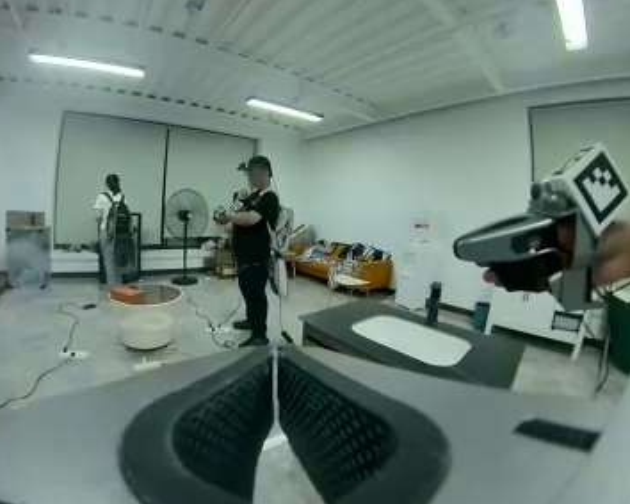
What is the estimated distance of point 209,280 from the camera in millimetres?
4188

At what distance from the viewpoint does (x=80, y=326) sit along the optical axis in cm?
202.1

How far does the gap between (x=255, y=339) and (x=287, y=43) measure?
2.907m

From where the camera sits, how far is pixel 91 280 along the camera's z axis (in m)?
3.282

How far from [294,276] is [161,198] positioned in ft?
9.093

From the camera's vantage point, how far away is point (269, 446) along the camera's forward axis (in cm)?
130.4

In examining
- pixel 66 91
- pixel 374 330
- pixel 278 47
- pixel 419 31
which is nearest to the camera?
pixel 374 330

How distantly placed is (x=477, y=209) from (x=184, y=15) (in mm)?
3897

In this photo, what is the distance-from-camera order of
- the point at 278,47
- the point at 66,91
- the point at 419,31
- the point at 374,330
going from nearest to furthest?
the point at 374,330, the point at 419,31, the point at 278,47, the point at 66,91

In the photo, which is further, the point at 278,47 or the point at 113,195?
the point at 113,195

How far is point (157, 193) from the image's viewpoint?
4035 mm

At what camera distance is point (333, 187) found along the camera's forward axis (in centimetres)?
498.0

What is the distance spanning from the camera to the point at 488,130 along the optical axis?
293.0cm

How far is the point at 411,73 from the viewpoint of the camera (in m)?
2.760

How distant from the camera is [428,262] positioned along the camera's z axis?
11.435ft

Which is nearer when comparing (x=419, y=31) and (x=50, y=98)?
(x=419, y=31)

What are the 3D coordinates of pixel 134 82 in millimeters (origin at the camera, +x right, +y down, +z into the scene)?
(-2565, -2392, 2822)

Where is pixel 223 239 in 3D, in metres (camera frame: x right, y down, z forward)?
(-1.674, -0.205, 4.728)

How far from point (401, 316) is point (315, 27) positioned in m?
2.489

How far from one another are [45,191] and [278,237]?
3826 millimetres

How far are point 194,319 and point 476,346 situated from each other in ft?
8.462

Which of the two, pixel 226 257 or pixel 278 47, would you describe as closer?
pixel 278 47

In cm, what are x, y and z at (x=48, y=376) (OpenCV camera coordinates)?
(-177.4, 95.9, 127.7)
